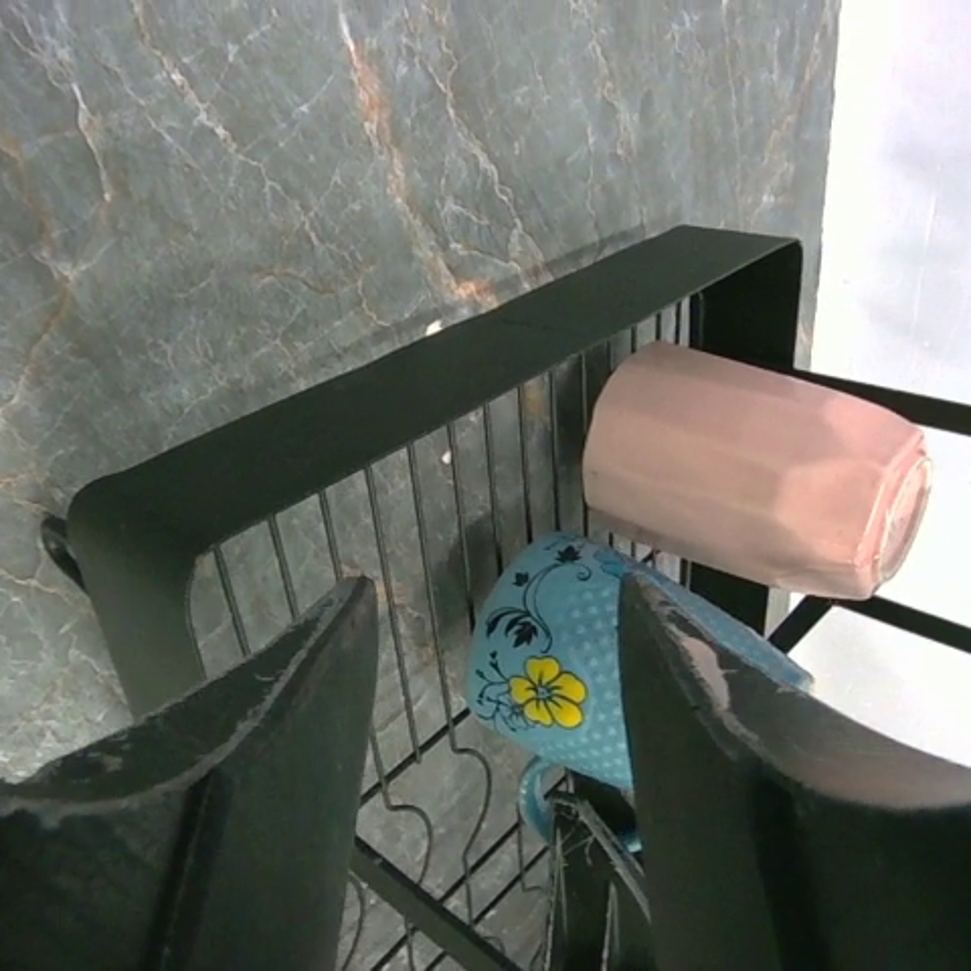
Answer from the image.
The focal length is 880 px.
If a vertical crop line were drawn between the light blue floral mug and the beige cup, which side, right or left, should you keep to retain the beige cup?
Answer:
right
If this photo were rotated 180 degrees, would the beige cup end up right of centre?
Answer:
no
